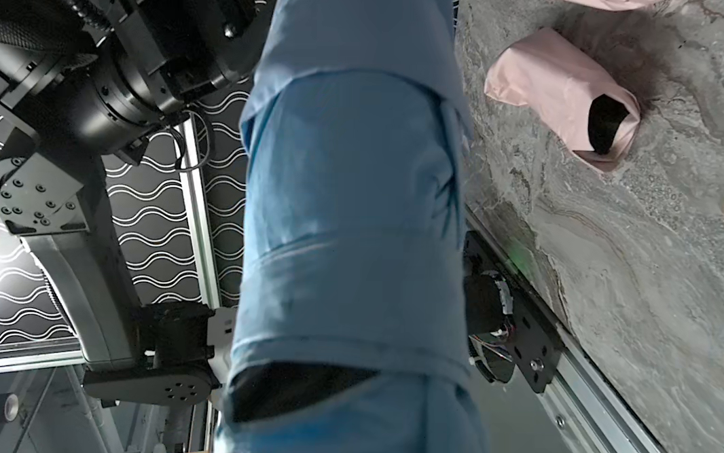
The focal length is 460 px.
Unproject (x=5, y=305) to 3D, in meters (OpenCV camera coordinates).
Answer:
(-0.612, 0.128, 0.726)

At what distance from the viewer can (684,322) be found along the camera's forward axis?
32.6cm

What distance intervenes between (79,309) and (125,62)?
226mm

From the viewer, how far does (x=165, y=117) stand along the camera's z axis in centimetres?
29.3

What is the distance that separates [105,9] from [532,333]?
451 mm

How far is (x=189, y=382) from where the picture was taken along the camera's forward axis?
448mm

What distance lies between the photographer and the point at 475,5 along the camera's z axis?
22.47 inches

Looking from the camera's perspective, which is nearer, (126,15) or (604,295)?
(126,15)

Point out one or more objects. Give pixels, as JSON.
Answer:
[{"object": "umbrella", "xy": [350, 213]}]

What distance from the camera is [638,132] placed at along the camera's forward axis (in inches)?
13.84

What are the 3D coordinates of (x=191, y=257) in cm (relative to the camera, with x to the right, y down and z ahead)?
(-29.8, 5.0, 76.3)

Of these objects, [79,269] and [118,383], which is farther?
[118,383]

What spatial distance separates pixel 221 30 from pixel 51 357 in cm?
77.1

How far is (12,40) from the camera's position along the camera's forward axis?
0.247 m

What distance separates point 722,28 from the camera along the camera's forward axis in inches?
11.21

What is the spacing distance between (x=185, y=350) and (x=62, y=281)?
0.143 metres

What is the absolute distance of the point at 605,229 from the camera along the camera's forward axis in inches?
15.36

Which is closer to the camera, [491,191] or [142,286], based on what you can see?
[491,191]
